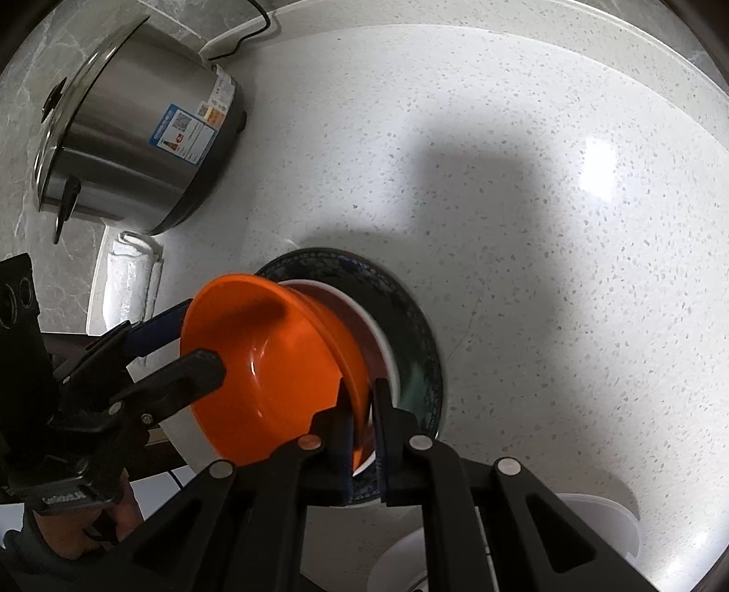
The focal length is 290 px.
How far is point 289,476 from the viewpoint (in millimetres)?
59

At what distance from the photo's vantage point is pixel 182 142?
8.10 inches

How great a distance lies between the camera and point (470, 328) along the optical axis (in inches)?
6.50

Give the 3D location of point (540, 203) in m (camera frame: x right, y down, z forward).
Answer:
(0.113, -0.061, 0.154)

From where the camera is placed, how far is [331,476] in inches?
2.46

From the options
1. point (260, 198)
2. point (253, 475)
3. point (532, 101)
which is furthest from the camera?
point (260, 198)

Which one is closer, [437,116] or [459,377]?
[459,377]

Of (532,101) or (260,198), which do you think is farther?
(260,198)

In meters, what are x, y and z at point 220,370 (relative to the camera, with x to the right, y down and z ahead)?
(-0.059, 0.030, 0.104)

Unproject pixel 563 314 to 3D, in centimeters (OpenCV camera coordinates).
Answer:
(11.9, 0.9, 14.3)

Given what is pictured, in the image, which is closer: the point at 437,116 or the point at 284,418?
the point at 284,418

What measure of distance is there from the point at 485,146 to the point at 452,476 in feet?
0.654

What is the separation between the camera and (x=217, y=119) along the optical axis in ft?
0.745

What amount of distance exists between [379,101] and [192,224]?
0.243 m

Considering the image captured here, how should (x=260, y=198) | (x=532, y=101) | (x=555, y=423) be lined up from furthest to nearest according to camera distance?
1. (x=260, y=198)
2. (x=532, y=101)
3. (x=555, y=423)

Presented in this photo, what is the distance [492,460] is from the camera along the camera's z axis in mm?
148

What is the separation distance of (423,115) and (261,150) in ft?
0.539

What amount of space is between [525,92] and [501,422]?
245mm

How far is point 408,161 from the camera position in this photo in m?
0.193

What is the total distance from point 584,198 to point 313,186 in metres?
0.204

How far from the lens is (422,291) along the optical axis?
0.590 ft

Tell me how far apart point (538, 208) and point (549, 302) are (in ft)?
0.197

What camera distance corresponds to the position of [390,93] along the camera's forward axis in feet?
0.675
